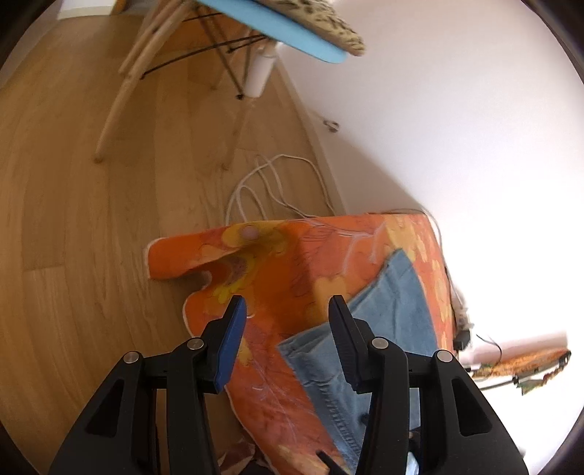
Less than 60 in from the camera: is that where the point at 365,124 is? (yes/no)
yes
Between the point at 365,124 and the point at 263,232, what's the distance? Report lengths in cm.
72.6 cm
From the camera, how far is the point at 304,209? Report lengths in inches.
28.2 in
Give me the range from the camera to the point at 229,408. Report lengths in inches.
14.8 in
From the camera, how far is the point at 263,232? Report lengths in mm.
192 mm
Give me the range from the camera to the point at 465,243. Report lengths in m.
0.528 m
